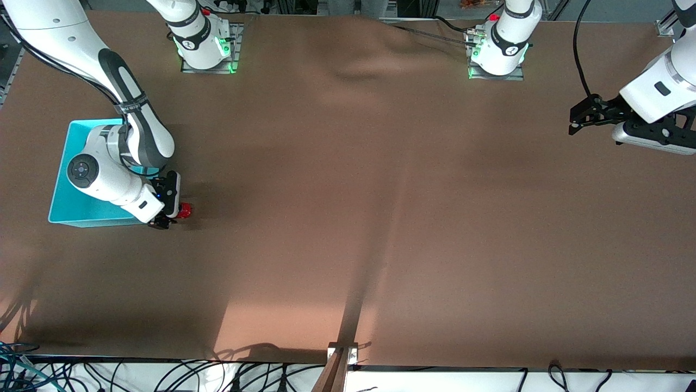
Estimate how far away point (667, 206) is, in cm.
110.0
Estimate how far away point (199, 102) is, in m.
1.21
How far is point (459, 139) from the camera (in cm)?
116.7
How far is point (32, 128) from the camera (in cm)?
118.9
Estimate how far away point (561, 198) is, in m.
1.10
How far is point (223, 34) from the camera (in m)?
1.26
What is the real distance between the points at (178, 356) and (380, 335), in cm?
54.9
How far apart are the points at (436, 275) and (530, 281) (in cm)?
27.2
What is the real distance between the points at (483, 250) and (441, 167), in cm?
28.5
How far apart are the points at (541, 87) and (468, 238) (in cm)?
61.1
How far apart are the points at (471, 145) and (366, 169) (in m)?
0.35
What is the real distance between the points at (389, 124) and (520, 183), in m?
0.46
